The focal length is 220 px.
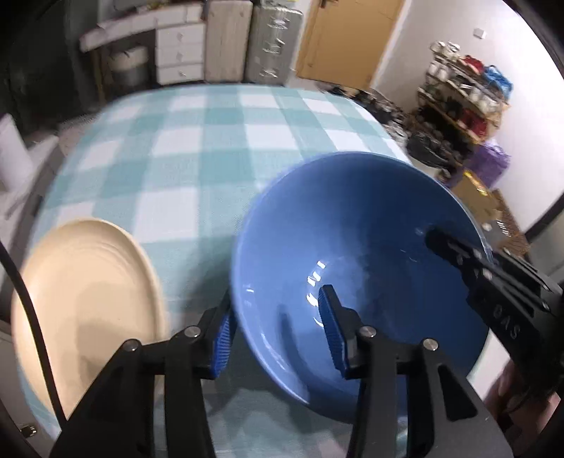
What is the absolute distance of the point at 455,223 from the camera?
12.5cm

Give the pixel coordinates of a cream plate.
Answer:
(85,299)

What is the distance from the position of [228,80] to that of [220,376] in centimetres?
173.1

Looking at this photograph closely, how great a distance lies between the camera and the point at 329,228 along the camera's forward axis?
0.538 feet

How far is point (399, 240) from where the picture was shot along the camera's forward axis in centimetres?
16.6

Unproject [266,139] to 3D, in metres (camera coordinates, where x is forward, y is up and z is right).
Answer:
(0.320, 0.149, -0.021)

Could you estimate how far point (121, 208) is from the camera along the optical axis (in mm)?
212

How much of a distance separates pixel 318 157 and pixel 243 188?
0.464 feet

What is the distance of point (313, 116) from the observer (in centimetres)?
39.6

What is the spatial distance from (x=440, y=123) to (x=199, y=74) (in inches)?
73.22

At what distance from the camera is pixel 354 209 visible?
16.3cm

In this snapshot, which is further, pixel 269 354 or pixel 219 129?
pixel 219 129

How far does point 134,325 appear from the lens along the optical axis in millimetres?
138

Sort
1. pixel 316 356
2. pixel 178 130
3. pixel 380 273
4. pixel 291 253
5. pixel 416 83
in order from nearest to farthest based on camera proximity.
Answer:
pixel 316 356 → pixel 291 253 → pixel 380 273 → pixel 178 130 → pixel 416 83

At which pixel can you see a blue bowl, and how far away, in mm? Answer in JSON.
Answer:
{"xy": [356, 246], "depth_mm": 174}

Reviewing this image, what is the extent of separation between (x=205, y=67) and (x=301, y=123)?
54.37 inches

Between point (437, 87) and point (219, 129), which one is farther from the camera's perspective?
point (437, 87)

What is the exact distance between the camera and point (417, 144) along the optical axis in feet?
2.876

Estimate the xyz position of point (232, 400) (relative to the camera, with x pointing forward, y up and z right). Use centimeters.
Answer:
(13.8, -14.0, -4.0)
